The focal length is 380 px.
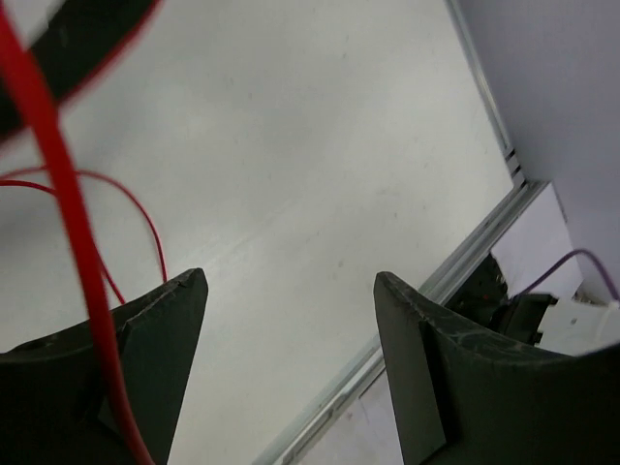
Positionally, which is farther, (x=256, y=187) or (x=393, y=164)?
(x=393, y=164)

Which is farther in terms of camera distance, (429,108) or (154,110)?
(429,108)

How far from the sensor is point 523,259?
61.4 cm

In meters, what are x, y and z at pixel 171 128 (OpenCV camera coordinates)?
(-0.117, -0.097, 0.340)

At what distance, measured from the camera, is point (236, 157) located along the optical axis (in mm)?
371

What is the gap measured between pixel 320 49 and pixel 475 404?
0.42 metres

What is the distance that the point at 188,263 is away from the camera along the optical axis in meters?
0.35

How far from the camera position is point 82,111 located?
12.00 inches

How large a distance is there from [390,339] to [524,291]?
1.983 feet

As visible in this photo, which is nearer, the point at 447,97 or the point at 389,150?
the point at 389,150

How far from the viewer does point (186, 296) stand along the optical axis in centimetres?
12.9

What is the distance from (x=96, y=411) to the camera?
7.4cm

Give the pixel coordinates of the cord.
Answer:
(60, 184)

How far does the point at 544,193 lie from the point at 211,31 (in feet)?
1.89

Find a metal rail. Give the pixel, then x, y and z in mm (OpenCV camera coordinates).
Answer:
[484, 238], at (274, 4, 570)

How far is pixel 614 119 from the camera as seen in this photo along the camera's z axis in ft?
1.67

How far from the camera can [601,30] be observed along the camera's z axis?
458 mm

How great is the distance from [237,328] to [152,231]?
0.418ft

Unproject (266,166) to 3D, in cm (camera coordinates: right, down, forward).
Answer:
(-3.6, -7.1, 38.7)
